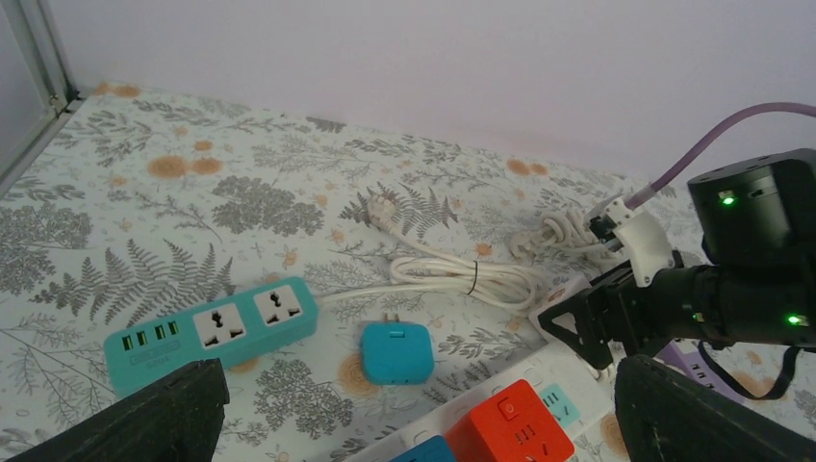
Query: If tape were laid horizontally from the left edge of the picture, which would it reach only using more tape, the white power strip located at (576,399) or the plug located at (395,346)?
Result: the white power strip
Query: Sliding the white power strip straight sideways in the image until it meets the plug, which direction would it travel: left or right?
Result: left
